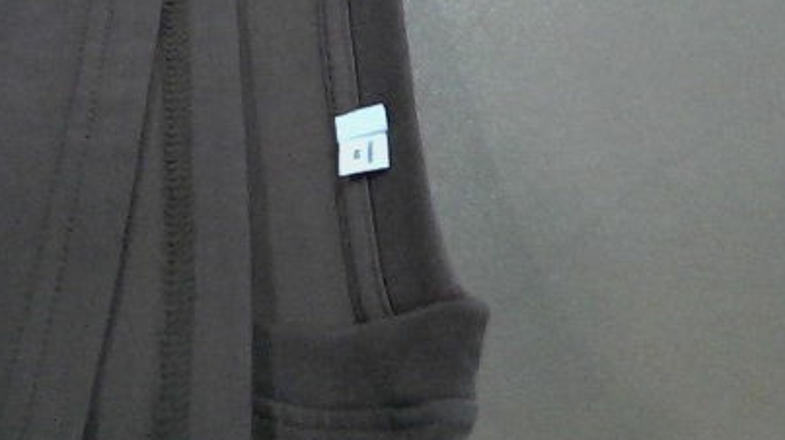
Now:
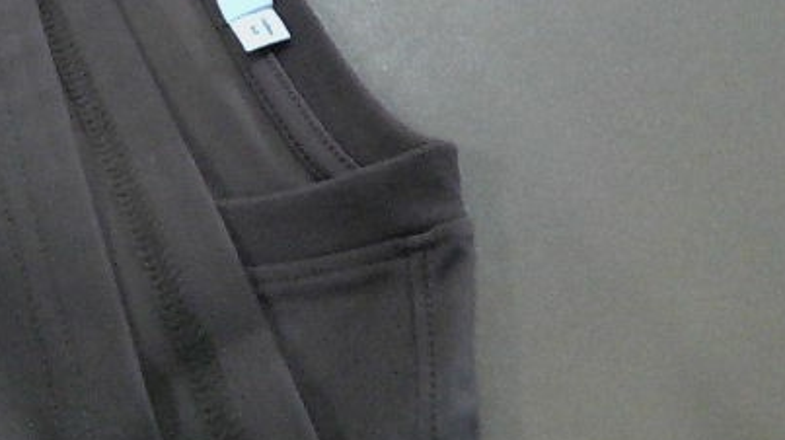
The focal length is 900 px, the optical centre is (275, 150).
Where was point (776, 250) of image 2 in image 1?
out of view
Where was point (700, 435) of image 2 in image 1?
out of view
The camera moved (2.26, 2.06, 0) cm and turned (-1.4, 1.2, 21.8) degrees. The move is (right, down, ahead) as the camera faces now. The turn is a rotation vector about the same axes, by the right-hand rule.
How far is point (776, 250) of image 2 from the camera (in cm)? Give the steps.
Same point in image 1: out of view, so can't triangulate
Estimated depth ≈ 19.2 cm
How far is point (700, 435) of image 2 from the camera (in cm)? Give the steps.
Same point in image 1: out of view, so can't triangulate
Estimated depth ≈ 18.0 cm
